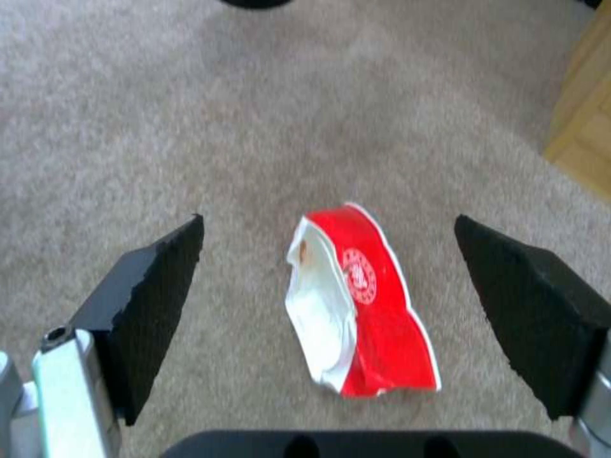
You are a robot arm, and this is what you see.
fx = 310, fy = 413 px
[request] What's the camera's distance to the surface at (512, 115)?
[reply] around 18.6in
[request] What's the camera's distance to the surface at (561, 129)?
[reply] around 16.5in
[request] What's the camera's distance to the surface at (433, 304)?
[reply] around 11.7in
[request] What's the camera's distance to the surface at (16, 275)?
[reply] around 9.8in
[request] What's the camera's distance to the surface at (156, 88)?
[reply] around 14.8in
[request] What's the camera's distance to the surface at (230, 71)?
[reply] around 16.3in
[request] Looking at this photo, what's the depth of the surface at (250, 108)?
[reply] around 15.2in
